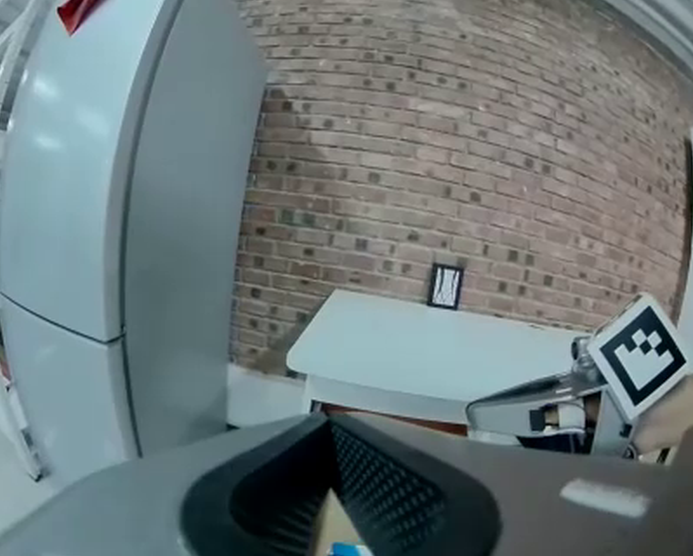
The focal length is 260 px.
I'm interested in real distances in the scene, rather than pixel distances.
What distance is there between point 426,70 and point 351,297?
869mm

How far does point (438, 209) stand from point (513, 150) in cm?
37.5

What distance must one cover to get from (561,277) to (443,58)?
0.936 m

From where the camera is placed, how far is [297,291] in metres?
0.928

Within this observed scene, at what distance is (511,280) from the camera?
88.6 cm

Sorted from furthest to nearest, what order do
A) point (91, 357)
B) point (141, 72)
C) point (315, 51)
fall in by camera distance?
1. point (315, 51)
2. point (91, 357)
3. point (141, 72)

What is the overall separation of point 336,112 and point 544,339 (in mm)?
1005

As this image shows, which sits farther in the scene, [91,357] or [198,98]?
[198,98]

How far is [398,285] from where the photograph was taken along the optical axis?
908mm

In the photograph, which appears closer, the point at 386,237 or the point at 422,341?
the point at 422,341

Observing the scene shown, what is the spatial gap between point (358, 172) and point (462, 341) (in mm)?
627

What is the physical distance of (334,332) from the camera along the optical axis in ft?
1.581

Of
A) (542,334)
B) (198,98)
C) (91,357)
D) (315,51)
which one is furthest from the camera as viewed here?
(315,51)

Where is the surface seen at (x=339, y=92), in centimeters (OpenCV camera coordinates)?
(-1.5, -66.4, 82.8)

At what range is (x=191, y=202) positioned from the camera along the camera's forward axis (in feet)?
1.787

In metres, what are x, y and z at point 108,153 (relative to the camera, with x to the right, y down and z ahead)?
(-0.366, -0.200, 0.292)

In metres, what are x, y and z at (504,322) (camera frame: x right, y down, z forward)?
(0.547, 0.149, 0.831)

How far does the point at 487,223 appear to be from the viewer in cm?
86.6

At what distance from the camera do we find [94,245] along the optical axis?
310 millimetres

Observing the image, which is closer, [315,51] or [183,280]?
[183,280]

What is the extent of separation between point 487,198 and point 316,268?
0.651 m

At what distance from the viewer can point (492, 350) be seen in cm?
52.9

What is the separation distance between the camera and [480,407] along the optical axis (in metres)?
0.216
